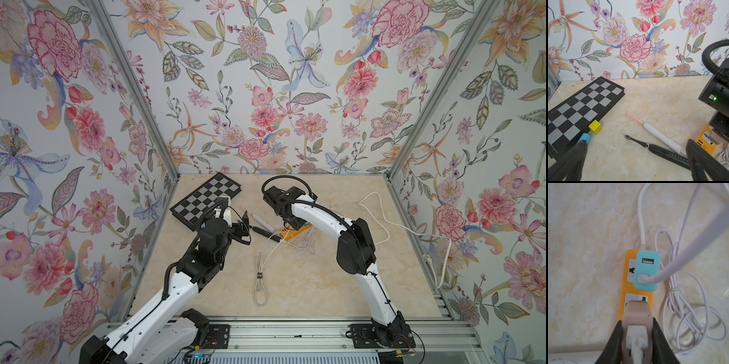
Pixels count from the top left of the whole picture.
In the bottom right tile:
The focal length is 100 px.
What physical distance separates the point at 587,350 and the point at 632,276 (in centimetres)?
15.6

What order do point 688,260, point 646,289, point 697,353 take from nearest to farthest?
point 688,260 < point 646,289 < point 697,353

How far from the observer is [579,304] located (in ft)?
0.63

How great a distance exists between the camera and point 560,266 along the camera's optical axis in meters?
0.20

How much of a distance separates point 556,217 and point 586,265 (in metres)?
0.12

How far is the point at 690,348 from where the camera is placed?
16.8 cm

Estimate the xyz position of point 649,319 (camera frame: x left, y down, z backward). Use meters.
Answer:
(-0.009, 0.034, -0.081)

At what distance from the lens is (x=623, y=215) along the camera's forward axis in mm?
189

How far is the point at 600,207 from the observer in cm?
19.4

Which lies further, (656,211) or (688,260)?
(656,211)

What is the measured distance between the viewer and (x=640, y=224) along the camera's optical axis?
0.586 ft

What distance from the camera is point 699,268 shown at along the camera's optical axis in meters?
0.17

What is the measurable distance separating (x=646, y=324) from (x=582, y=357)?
156 millimetres

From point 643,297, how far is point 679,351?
0.11 m

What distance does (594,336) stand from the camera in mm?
187

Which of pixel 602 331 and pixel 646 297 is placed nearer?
pixel 646 297

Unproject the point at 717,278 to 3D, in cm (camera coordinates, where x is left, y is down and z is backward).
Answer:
(-13.3, 0.7, -17.2)
